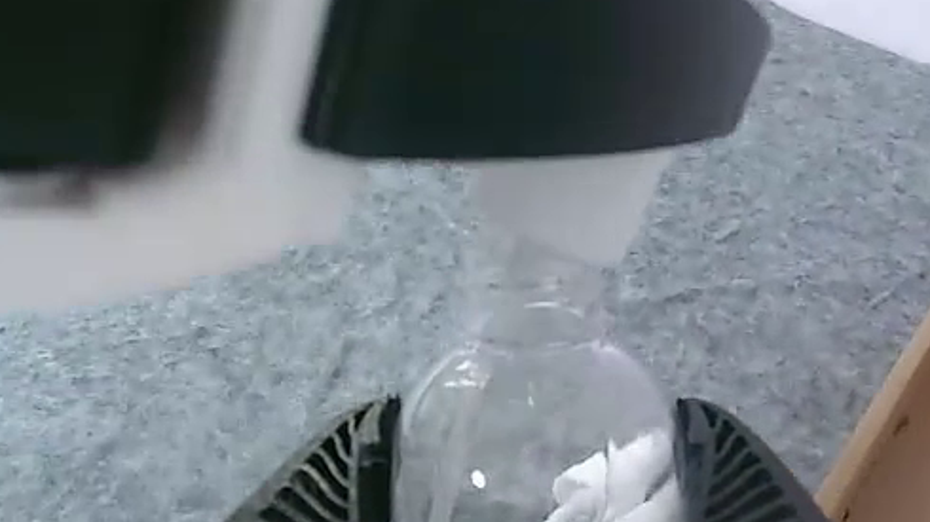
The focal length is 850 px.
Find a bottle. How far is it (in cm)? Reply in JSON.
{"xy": [539, 521], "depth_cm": 12.3}
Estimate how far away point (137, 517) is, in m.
0.239
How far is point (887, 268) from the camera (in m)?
0.312
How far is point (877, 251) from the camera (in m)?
0.317
